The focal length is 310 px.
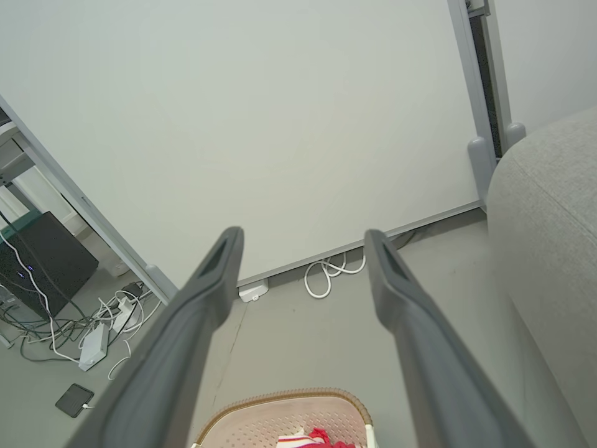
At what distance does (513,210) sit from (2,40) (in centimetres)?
101.9

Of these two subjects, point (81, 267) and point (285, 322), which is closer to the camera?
point (285, 322)

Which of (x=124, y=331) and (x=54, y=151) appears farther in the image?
(x=124, y=331)

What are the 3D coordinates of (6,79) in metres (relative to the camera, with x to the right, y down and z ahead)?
(-0.671, -0.332, 0.675)

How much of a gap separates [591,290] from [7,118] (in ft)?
4.253

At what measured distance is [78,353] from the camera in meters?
1.241

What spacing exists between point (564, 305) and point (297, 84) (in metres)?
0.575

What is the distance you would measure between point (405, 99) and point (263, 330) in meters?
0.680

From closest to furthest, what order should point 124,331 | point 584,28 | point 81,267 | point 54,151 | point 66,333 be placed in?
point 584,28, point 54,151, point 124,331, point 66,333, point 81,267

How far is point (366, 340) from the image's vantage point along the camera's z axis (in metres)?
0.675

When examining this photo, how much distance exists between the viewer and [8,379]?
1360mm

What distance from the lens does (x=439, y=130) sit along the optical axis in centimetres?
66.0

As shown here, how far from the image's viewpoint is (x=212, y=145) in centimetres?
72.4

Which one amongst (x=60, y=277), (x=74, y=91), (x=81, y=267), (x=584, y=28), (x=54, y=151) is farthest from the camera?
(x=81, y=267)

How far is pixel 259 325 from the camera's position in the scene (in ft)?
2.881

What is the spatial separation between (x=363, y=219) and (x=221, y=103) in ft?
1.459

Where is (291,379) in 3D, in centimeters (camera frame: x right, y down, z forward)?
(-1.7, 35.0, 68.3)

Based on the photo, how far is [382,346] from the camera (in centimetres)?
64.3

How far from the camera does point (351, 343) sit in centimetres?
68.4

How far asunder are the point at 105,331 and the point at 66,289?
93.3cm

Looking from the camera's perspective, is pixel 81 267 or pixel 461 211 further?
pixel 81 267

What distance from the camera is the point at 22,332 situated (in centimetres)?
167.8

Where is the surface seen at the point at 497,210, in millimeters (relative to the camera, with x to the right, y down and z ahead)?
(282, -19, 420)
